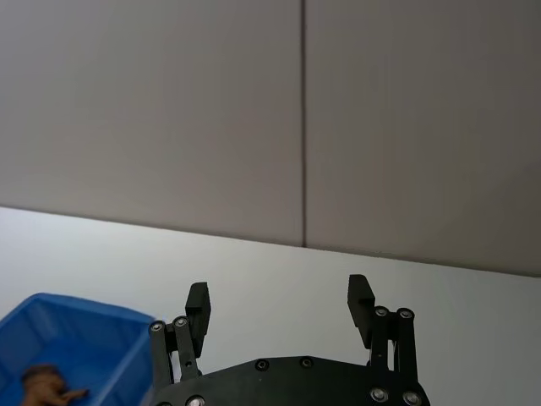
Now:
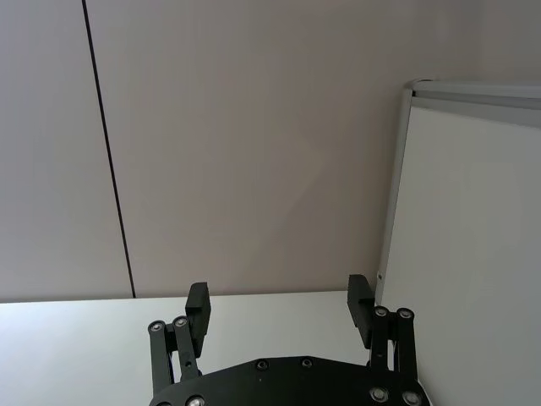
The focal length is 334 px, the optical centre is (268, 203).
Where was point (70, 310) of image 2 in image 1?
[245, 249]
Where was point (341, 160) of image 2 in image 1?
out of view
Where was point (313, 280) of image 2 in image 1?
[521, 261]
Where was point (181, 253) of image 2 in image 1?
[362, 208]
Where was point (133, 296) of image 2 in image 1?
[303, 244]
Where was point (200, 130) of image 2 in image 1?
[417, 63]
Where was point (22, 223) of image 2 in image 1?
[209, 160]
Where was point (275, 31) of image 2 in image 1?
out of view
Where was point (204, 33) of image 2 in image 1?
out of view
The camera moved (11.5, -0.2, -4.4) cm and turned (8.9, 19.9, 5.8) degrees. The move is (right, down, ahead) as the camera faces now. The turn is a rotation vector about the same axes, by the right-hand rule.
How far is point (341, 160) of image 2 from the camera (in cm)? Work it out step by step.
Match in image 1: out of view, so can't triangulate
Depth ≈ 51.8 cm
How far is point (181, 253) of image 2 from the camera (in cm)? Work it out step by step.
Match in image 1: (362, 208)
Lens distortion: small
Corrected for the turn = (362, 208) rotated by (-8.9, -19.9, -5.8) degrees = (247, 256)
Disparity in x = 247 - 181 = 66 px
Pixels from centre = 247 - 268 = -21 px
Depth = (focal length · move right - pixels from centre · move ahead) / disparity = (334 · 11.5 - (-21) · (-4.4)) / 66 = (3841 - 92.4) / 66 = 3748.6 / 66 = 56.8 cm
